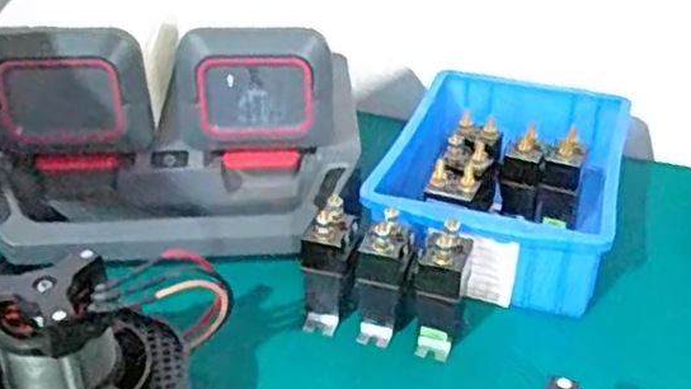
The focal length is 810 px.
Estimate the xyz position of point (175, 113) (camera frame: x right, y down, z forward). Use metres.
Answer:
(-0.124, -0.060, 0.611)

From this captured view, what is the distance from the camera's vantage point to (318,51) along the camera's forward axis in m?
0.60

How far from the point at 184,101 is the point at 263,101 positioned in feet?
0.20

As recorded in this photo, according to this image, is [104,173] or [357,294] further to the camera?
[104,173]

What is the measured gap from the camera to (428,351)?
53.7 cm

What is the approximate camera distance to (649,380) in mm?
509

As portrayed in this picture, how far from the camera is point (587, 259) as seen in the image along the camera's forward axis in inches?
21.30

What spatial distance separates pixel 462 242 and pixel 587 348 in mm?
113

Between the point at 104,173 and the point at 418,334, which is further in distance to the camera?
the point at 104,173

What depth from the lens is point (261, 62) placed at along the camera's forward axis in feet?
1.87

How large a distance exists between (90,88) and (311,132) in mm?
157

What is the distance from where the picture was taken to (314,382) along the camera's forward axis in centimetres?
52.2

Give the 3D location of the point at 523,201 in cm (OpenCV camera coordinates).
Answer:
(14.9, 0.6, 66.5)

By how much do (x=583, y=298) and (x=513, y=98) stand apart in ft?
0.79

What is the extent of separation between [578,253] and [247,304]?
0.23 meters

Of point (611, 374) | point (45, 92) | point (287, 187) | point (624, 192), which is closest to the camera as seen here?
point (611, 374)

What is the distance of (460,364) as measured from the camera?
0.53 metres

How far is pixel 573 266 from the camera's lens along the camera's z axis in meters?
0.54

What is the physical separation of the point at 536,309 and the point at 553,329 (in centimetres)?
2.1

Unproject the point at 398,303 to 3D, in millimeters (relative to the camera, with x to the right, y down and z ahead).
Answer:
(35, 72, 536)

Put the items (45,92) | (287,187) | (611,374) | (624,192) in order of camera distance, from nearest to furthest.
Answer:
(611,374)
(45,92)
(287,187)
(624,192)

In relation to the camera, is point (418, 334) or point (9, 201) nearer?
point (418, 334)

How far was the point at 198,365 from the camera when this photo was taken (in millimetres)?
519
